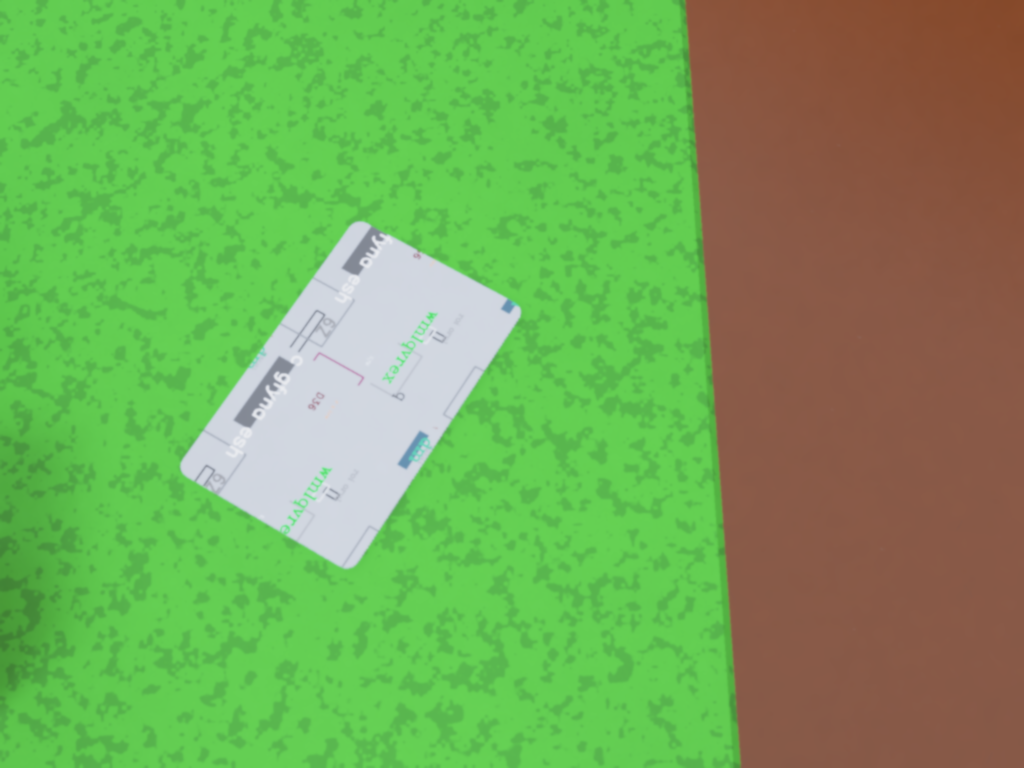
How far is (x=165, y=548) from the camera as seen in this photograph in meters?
0.454

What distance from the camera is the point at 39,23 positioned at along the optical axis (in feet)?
1.698

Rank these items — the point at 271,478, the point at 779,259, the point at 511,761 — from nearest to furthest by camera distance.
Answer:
1. the point at 511,761
2. the point at 271,478
3. the point at 779,259

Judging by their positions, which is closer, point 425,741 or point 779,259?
point 425,741

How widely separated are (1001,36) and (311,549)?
3.855 feet

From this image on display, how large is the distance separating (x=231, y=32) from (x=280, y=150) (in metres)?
0.043

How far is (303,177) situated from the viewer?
19.55 inches

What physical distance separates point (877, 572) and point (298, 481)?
2.973 feet

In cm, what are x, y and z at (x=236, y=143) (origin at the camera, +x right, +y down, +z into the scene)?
(-7.7, -6.8, 50.1)

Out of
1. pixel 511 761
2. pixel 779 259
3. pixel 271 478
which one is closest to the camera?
pixel 511 761

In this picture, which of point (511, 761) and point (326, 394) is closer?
point (511, 761)

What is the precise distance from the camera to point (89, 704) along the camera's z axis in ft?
1.437

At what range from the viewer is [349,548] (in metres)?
0.453

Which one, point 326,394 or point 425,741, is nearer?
point 425,741

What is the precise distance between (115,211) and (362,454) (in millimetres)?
101

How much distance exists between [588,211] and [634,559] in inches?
3.97

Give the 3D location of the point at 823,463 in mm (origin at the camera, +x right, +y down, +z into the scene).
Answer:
(233, 59, 1334)

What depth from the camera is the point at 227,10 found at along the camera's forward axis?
51.9 cm

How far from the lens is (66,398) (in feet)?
1.544

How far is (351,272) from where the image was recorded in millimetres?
484

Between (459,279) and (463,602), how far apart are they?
0.296 ft

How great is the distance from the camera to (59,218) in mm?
492

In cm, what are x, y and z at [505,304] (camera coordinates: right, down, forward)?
(-0.2, -2.1, 48.0)
